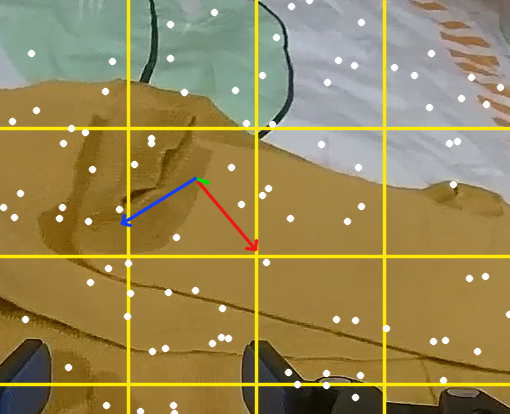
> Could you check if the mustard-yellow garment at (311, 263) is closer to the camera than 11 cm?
No
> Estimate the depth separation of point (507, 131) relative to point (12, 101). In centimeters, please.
29.2 cm
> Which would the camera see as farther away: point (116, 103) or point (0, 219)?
Point (116, 103)
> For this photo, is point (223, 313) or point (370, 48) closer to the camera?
Point (223, 313)
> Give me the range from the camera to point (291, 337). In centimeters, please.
23.3 cm
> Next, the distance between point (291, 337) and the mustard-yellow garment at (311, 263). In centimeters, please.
4.3 cm
